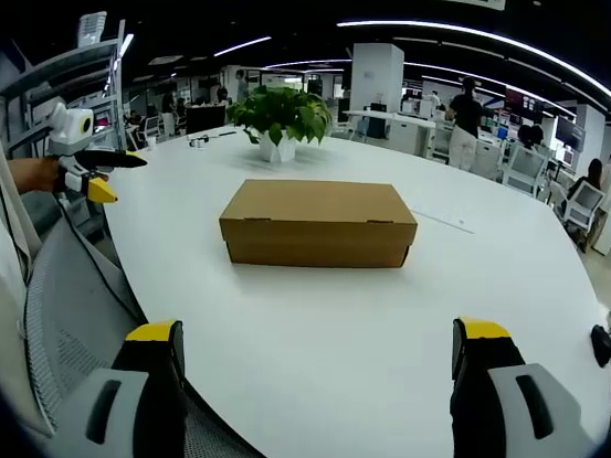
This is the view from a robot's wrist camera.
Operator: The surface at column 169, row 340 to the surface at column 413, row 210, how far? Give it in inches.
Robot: 22.7in.
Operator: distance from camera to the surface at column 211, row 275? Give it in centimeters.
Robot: 35.5cm.
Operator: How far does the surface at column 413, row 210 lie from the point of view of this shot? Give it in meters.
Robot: 0.541m.
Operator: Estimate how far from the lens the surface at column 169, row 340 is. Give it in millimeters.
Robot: 80mm.
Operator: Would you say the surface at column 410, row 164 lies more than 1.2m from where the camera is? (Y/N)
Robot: N.
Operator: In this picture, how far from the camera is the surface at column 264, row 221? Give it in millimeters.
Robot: 328mm.
